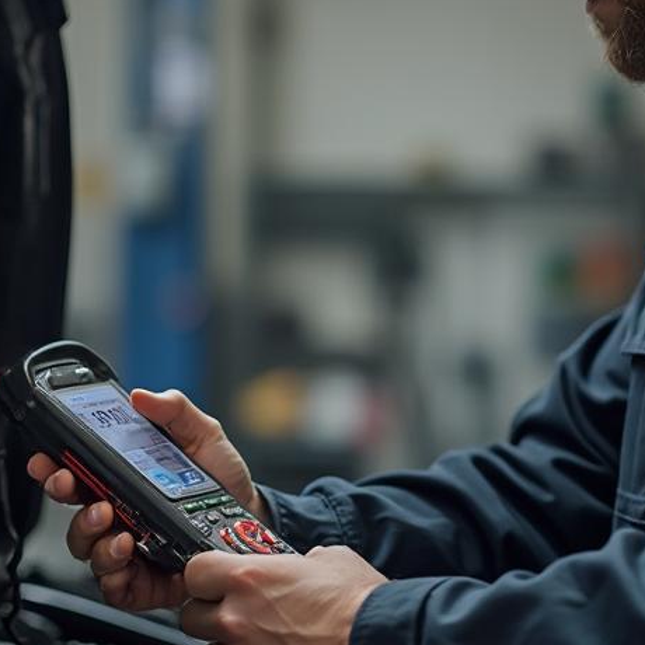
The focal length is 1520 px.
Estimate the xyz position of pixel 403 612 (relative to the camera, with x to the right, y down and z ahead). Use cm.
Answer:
(6, 20, 106)

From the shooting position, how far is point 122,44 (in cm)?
712

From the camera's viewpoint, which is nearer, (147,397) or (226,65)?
(147,397)

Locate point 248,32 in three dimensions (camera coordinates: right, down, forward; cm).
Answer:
(-34, -133, 695)

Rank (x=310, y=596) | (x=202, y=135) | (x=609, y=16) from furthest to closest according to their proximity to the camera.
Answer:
1. (x=202, y=135)
2. (x=609, y=16)
3. (x=310, y=596)

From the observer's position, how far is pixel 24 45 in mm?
1563

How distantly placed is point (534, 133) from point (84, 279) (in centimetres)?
222

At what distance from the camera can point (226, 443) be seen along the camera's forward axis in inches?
58.3

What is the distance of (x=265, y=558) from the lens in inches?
45.4

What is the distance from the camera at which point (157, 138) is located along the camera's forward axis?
654cm

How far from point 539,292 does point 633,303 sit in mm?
5390

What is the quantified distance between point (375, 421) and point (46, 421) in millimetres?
5361

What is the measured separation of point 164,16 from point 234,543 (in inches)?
223

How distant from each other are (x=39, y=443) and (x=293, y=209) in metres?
5.60

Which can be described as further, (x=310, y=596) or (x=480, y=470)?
(x=480, y=470)

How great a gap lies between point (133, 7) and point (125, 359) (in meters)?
1.57

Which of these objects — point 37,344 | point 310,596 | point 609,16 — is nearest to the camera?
point 310,596

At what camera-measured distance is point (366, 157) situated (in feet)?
23.5

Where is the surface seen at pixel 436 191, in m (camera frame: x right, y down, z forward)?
(0.51, -0.59, 6.81)

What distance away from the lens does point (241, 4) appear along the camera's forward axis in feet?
22.5

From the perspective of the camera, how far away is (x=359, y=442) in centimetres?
641

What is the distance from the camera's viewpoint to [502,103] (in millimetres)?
7054

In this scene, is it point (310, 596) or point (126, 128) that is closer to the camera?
point (310, 596)
